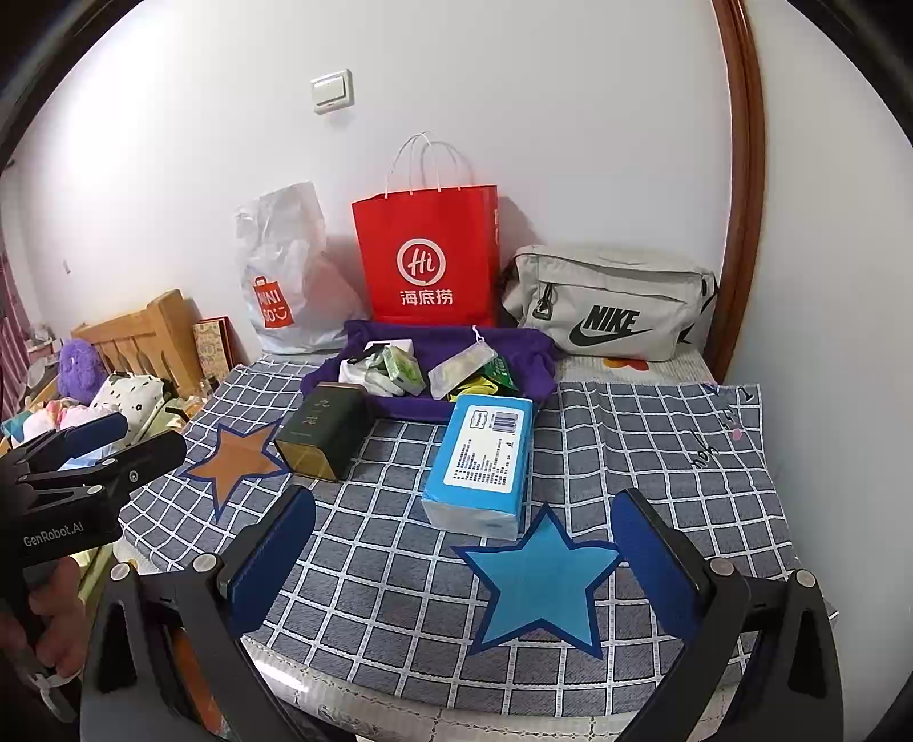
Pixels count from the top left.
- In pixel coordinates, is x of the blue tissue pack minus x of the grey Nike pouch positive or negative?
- Negative.
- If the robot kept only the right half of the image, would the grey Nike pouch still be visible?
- Yes.
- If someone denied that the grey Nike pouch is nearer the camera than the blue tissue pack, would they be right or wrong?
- Right.
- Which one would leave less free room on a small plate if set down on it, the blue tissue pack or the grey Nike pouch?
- The grey Nike pouch.
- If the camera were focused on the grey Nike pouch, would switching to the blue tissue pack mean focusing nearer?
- Yes.
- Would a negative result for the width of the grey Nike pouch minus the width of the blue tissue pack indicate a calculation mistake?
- Yes.
